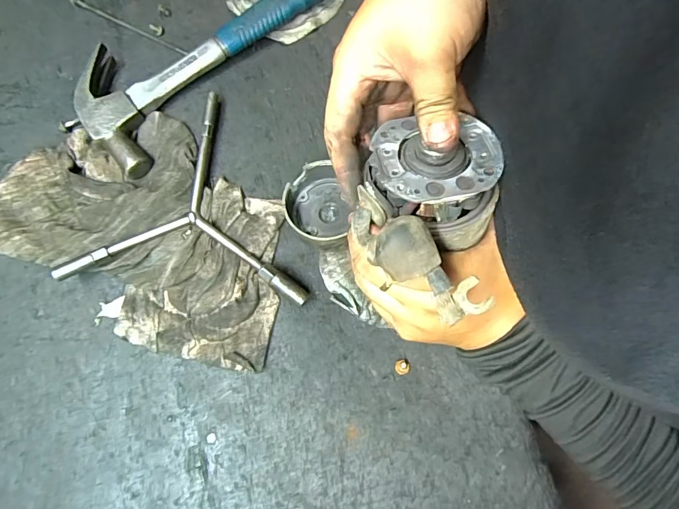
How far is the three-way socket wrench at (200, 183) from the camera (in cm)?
41.1
